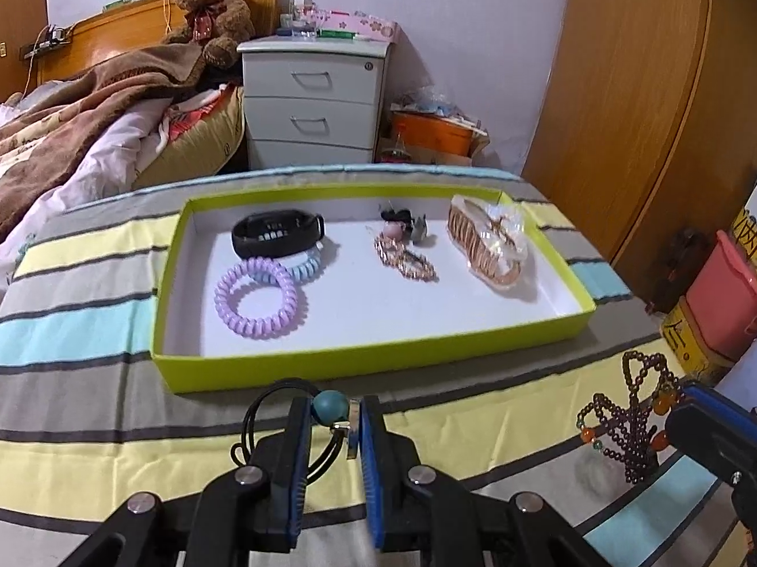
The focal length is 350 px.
In this picture, how far from the camera is the brown blanket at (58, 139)? (Unit: inches)
Answer: 22.9
What distance separates the tray from the camera? (Unit: inches)
Answer: 8.5
Now find how far the brown blanket at (58, 139) is from the teal bead at (330, 406). (Unit: inches)
Answer: 36.7
Width of the teal bead at (330, 406) please. (Unit: inches)
Answer: 0.5
